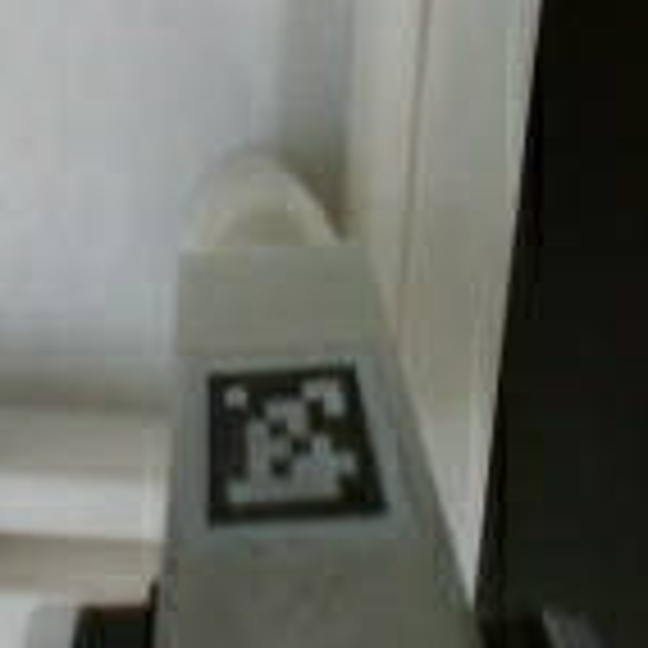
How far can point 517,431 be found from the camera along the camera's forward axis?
0.592 ft

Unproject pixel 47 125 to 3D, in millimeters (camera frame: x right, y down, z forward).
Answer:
(-58, -23, 146)

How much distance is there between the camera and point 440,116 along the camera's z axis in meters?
0.137

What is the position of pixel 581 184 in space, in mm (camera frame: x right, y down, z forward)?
(60, -19, 176)

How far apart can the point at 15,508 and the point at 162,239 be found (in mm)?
44

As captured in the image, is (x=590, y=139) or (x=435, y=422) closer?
(x=435, y=422)

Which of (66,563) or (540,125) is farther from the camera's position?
(540,125)

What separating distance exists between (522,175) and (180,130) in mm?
79

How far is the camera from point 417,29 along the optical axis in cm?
13.4

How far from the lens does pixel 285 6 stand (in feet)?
0.502

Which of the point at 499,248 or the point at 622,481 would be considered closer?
the point at 499,248

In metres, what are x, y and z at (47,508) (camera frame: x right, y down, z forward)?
(-0.052, 0.020, 0.132)

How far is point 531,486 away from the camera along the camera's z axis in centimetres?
18.3

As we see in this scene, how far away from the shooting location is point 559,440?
0.183 meters

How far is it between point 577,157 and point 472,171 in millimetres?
47

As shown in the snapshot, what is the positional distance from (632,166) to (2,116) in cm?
14.3

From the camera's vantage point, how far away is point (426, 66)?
0.136 meters

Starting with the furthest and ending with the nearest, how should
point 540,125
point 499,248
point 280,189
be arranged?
point 540,125
point 499,248
point 280,189

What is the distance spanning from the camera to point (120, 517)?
135 millimetres

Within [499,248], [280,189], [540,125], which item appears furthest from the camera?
[540,125]

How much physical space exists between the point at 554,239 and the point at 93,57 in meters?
0.108

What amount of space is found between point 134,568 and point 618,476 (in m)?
0.121

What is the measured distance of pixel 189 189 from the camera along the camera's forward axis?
0.505ft
